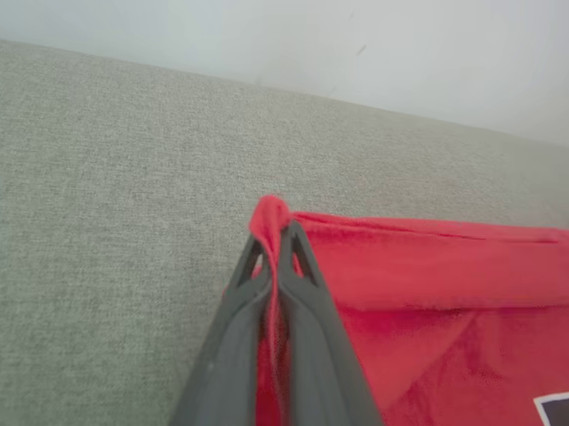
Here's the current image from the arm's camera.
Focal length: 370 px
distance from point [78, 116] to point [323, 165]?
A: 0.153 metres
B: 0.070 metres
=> A
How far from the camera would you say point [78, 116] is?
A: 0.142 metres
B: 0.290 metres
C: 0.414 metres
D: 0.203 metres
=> D
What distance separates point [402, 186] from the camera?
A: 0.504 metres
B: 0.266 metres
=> B
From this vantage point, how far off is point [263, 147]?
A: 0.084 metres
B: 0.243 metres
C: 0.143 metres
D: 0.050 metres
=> B
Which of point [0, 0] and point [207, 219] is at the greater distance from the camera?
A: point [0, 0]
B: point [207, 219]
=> A
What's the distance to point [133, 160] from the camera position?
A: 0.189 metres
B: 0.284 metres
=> A
